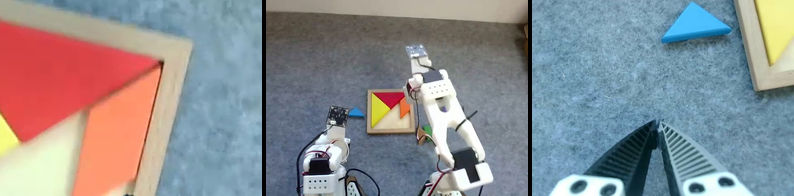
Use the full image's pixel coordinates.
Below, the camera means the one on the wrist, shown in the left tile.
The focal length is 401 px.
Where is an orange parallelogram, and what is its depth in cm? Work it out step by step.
Pixel: (114, 140)
Opposite edges: (84, 131), (143, 145)
Apparent span = sqrt((143 - 84)^2 + (145 - 131)^2) = 61 px
Physical span ≈ 2.6 cm
Distance from the camera = focal length * physical span / apparent span = 401 * 2.6 / 61 = 17.1 cm
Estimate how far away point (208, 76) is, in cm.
17.4
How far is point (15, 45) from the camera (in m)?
0.164
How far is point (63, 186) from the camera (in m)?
0.181
